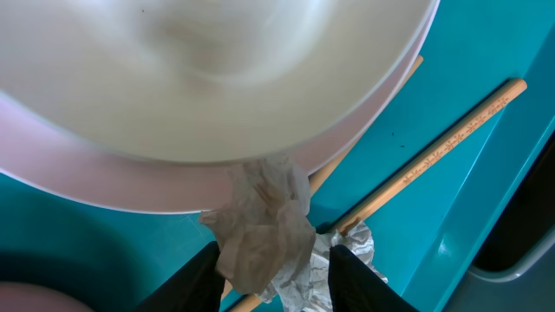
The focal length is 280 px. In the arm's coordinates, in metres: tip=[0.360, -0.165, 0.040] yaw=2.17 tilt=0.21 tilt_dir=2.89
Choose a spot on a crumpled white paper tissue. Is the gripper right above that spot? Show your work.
Crumpled white paper tissue: pixel (260, 234)
Where the gripper would land: (275, 256)
Offset right in the image ≈ -0.006 m
Offset up in the image ≈ 0.015 m
Image right, in the arm's axes = (cos(yaw), sin(yaw)) = (cos(2.17), sin(2.17)) = (-0.564, 0.826)
Image up, in the arm's axes = (-sin(yaw), cos(yaw)) = (-0.826, -0.564)
Move = offset right × image right + offset up × image up = -0.006 × (-0.564, 0.826) + 0.015 × (-0.826, -0.564) = (-0.009, -0.013) m
Target = tip + move = (0.360, -0.165) + (-0.009, -0.013) = (0.351, -0.178) m
Distance to move = √((-0.009)² + (-0.013)²) = 0.016 m
Lined up (within 0.02 m)? 0.016 < 0.02, so yes
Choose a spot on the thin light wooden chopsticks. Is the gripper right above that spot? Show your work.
Thin light wooden chopsticks: pixel (451, 139)
Where the gripper would land: (275, 256)
Offset right in the image ≈ 0.092 m
Offset up in the image ≈ 0.029 m
Image right, in the arm's axes = (cos(yaw), sin(yaw)) = (cos(2.17), sin(2.17)) = (-0.564, 0.826)
Image up, in the arm's axes = (-sin(yaw), cos(yaw)) = (-0.826, -0.564)
Move = offset right × image right + offset up × image up = 0.092 × (-0.564, 0.826) + 0.029 × (-0.826, -0.564) = (-0.076, 0.060) m
Target = tip + move = (0.360, -0.165) + (-0.076, 0.060) = (0.284, -0.105) m
Distance to move = √((-0.076)² + 0.060²) = 0.097 m
Lined up (within 0.02 m)? 0.097 ≥ 0.02, so no
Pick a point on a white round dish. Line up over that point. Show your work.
White round dish: pixel (217, 87)
Where the gripper would land: (275, 256)
Offset right in the image ≈ -0.018 m
Offset up in the image ≈ 0.053 m
Image right, in the arm's axes = (cos(yaw), sin(yaw)) = (cos(2.17), sin(2.17)) = (-0.564, 0.826)
Image up, in the arm's axes = (-sin(yaw), cos(yaw)) = (-0.826, -0.564)
Move = offset right × image right + offset up × image up = -0.018 × (-0.564, 0.826) + 0.053 × (-0.826, -0.564) = (-0.034, -0.045) m
Target = tip + move = (0.360, -0.165) + (-0.034, -0.045) = (0.326, -0.210) m
Distance to move = √((-0.034)² + (-0.045)²) = 0.056 m
Lined up to begin with (within 0.02 m)? 0.056 ≥ 0.02, so no
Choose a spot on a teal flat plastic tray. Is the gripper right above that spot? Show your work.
Teal flat plastic tray: pixel (494, 43)
Where the gripper would land: (275, 256)
Offset right in the image ≈ 0.107 m
Offset up in the image ≈ 0.072 m
Image right, in the arm's axes = (cos(yaw), sin(yaw)) = (cos(2.17), sin(2.17)) = (-0.564, 0.826)
Image up, in the arm's axes = (-sin(yaw), cos(yaw)) = (-0.826, -0.564)
Move = offset right × image right + offset up × image up = 0.107 × (-0.564, 0.826) + 0.072 × (-0.826, -0.564) = (-0.120, 0.048) m
Target = tip + move = (0.360, -0.165) + (-0.120, 0.048) = (0.240, -0.117) m
Distance to move = √((-0.120)² + 0.048²) = 0.129 m
Lined up (within 0.02 m)? 0.129 ≥ 0.02, so no
